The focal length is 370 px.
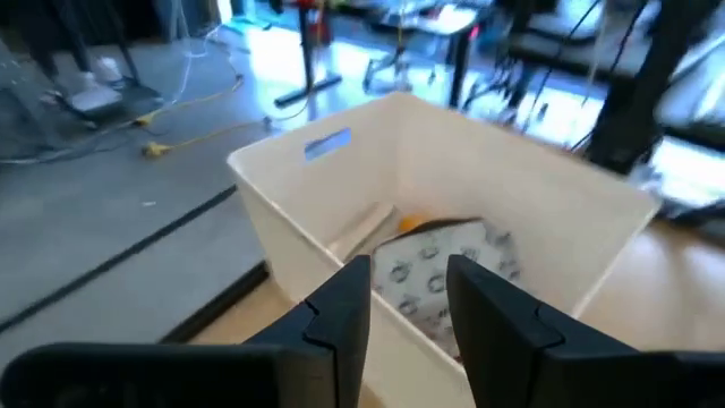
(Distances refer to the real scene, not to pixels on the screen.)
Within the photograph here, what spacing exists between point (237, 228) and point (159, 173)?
0.744 m

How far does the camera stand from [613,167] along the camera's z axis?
2.246 feet

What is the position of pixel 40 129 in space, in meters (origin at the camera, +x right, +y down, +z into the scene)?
(-2.229, -0.529, 2.483)

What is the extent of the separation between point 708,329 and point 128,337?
64.66 inches

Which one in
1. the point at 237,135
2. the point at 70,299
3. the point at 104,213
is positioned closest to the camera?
the point at 70,299

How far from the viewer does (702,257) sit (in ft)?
1.929

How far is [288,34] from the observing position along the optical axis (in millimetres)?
4253

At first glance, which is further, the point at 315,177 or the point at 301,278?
the point at 315,177

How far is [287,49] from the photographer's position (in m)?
3.894

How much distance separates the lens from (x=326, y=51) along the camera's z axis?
3841 mm

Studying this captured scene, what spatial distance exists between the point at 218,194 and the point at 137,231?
0.434 meters

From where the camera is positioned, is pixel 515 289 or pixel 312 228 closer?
pixel 515 289

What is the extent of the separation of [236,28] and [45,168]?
2.978 m

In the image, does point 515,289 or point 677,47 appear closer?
point 515,289

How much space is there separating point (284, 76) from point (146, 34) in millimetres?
1741

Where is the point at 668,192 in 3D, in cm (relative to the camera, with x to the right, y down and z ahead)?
(59.5, -2.9, 71.2)

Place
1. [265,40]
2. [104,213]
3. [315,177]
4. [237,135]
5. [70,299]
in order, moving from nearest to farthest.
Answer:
[315,177] < [70,299] < [104,213] < [237,135] < [265,40]

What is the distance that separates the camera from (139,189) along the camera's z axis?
6.751 feet

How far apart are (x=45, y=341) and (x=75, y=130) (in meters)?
1.787

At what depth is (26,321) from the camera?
140.0cm

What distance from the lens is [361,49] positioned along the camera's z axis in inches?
153.94

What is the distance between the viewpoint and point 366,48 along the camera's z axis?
3921 millimetres

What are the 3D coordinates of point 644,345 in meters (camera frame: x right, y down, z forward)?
(0.359, 0.178, 0.468)
